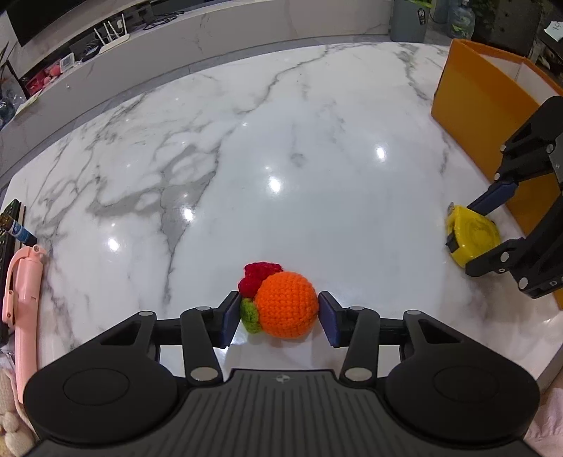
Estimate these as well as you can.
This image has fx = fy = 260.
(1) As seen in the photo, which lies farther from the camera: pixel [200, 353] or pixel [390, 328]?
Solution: It's pixel [390, 328].
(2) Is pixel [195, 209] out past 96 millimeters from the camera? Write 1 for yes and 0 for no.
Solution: 1
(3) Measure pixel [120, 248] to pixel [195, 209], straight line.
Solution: My estimate is 80 millimeters.
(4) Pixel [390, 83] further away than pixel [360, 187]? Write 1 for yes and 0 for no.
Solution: 1
